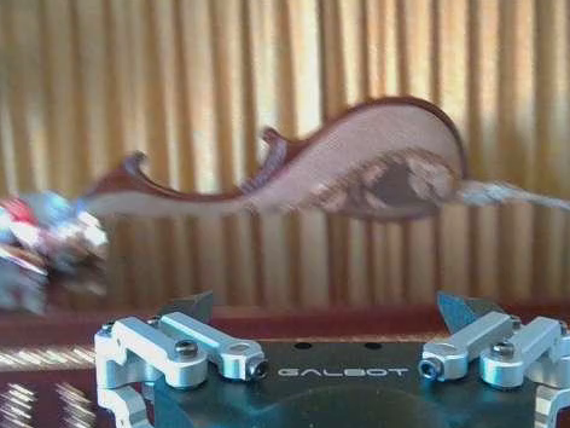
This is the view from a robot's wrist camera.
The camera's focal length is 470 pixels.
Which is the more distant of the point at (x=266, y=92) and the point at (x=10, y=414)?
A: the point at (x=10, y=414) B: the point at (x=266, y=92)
B
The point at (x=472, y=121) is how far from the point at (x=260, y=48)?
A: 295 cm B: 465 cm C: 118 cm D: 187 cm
C
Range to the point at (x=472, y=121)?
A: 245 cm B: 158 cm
A
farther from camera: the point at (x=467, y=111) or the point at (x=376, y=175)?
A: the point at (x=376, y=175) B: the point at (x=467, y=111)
B
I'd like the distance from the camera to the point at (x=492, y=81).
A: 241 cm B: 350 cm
A
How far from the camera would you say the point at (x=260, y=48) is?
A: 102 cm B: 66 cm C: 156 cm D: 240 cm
D
